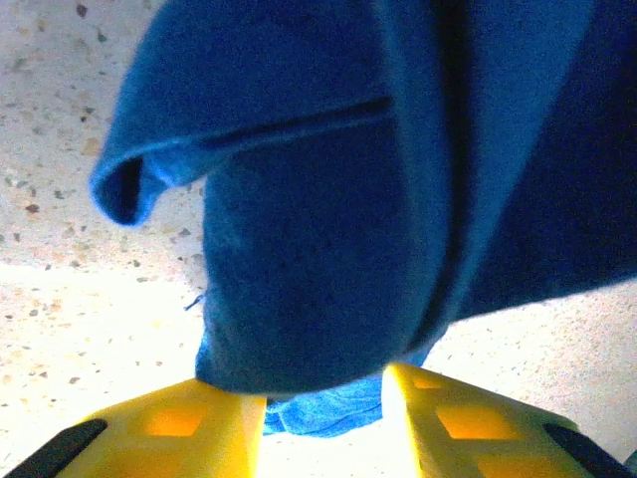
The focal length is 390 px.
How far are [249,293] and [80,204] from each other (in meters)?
0.051

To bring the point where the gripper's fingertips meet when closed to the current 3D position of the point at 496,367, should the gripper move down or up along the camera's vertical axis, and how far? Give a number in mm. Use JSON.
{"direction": "down", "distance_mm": 44}

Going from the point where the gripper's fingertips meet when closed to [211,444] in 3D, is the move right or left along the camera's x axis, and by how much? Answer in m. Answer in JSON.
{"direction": "left", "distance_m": 0.017}

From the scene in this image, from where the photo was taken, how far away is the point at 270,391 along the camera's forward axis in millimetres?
77

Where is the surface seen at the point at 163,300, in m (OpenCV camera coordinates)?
(-0.047, 0.019, 0.116)

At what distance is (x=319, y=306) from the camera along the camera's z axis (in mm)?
75

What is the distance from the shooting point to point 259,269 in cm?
7.8

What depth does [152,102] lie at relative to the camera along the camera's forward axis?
0.076 m

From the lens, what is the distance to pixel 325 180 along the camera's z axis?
7.7cm

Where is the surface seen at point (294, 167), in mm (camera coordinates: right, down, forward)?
(-5, -14, 78)

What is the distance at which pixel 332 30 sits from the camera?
76 millimetres

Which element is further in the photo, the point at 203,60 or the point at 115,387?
the point at 115,387

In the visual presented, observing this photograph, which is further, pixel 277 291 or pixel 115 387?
pixel 115 387

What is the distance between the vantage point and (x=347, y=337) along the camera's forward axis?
2.93 inches

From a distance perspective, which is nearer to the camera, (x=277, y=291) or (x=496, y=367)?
(x=277, y=291)

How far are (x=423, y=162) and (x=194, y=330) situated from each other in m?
0.091

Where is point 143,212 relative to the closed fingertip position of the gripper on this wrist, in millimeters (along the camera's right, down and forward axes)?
(-45, -41, 5)

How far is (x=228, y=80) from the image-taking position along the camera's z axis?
0.244 feet

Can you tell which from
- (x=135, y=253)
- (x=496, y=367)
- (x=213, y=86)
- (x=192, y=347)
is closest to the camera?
(x=213, y=86)

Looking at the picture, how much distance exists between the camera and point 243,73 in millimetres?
75

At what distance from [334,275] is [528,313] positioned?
0.186 metres

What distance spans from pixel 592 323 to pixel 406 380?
0.255 m

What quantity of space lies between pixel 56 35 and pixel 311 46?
0.169 feet

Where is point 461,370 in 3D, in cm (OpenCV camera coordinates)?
(8.1, 7.5, 21.7)

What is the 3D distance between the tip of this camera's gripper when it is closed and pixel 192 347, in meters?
0.057

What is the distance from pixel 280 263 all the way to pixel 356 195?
0.020 m

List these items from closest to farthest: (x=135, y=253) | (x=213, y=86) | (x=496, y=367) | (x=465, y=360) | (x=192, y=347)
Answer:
(x=213, y=86)
(x=135, y=253)
(x=192, y=347)
(x=465, y=360)
(x=496, y=367)
